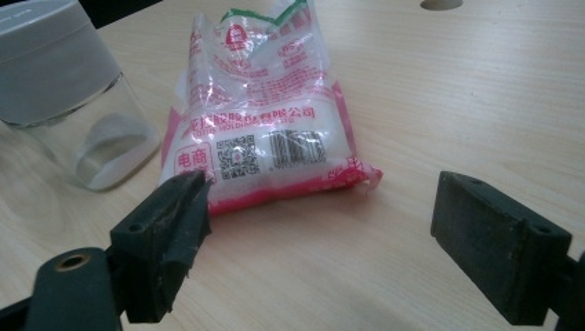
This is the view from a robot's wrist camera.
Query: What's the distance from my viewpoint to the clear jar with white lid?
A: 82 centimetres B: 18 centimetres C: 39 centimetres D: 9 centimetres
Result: B: 18 centimetres
